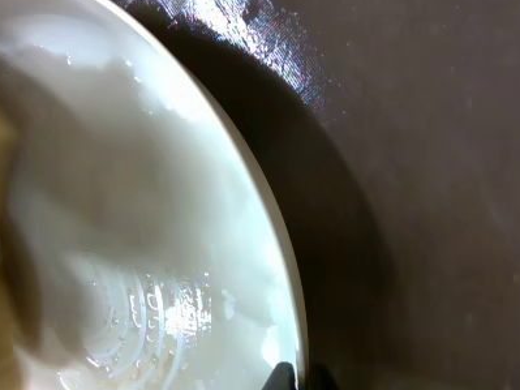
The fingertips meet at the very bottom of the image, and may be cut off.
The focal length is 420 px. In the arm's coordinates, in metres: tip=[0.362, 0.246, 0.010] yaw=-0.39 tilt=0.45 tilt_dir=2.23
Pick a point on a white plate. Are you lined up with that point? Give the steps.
White plate: at (144, 210)
Spot straight below the gripper: (327, 346)
Error right in the picture: about -0.054 m
Error up in the picture: about 0.033 m
Picture right, in the arm's axes = (cos(yaw), sin(yaw)) = (cos(-0.39), sin(-0.39)) = (0.925, -0.380)
Picture up, in the arm's axes = (-sin(yaw), cos(yaw)) = (0.380, 0.925)
Move = error right * picture right + error up * picture up = -0.054 * (0.925, -0.380) + 0.033 * (0.380, 0.925) = (-0.037, 0.051) m
Target = tip + move = (0.362, 0.246) + (-0.037, 0.051) = (0.325, 0.297) m
Distance to move = sqrt((-0.037)^2 + 0.051^2) = 0.063 m
Lined up (within 0.02 m)? 0.063 >= 0.02, so no
